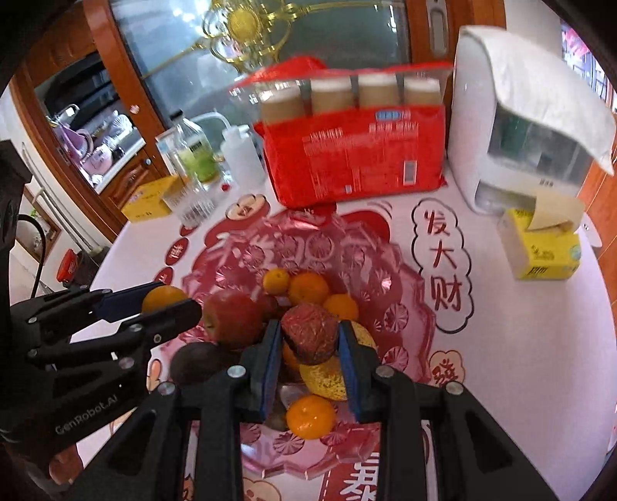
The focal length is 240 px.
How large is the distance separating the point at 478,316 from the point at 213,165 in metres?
0.55

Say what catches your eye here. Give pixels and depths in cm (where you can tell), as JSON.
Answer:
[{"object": "pink glass fruit plate", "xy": [401, 304]}, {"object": "yellow tissue box", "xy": [544, 246]}, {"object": "white appliance", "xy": [508, 127]}, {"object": "dark purple fruit", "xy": [191, 362], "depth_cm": 17.3}, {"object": "wrinkled dark red fruit", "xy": [309, 333], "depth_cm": 11.2}, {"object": "table", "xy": [520, 347]}]

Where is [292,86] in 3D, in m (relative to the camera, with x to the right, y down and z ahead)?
(-0.022, -0.227, 0.236)

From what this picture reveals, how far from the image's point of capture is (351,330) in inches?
4.31

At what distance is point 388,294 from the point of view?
226 mm

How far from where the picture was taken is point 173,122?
0.36 m

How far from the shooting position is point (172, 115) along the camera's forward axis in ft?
1.13

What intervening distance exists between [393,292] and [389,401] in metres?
0.17

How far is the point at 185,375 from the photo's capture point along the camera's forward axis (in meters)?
0.17

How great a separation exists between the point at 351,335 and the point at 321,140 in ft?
0.86

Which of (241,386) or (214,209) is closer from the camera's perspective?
(241,386)

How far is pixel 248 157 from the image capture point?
1.306 ft

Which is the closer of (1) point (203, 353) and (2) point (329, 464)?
(2) point (329, 464)

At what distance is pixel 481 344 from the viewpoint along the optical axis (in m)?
0.21

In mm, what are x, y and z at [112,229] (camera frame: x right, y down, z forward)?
(-1075, -193, 939)

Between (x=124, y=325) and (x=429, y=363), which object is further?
(x=429, y=363)

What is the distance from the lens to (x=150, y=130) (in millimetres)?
446

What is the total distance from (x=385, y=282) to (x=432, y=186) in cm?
22.4
